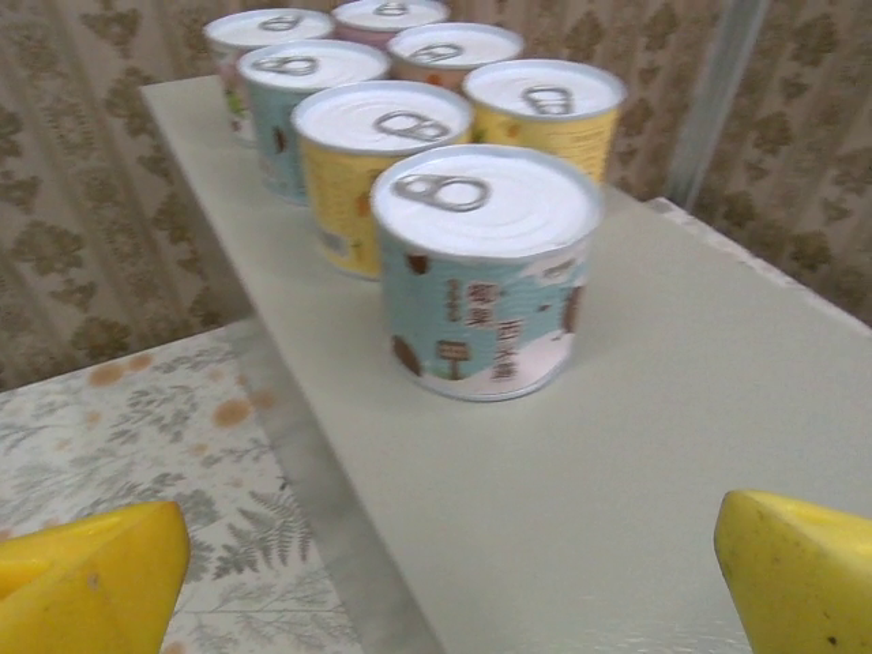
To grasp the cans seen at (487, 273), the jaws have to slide right.
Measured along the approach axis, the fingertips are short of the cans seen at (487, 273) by 3in.
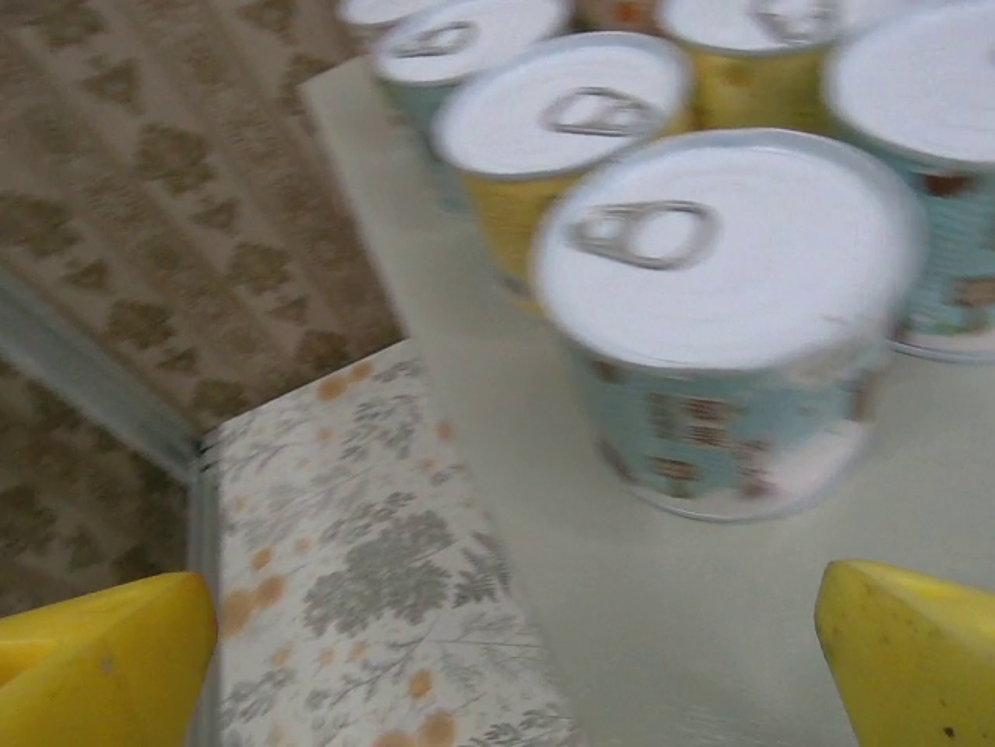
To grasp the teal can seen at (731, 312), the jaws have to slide right.
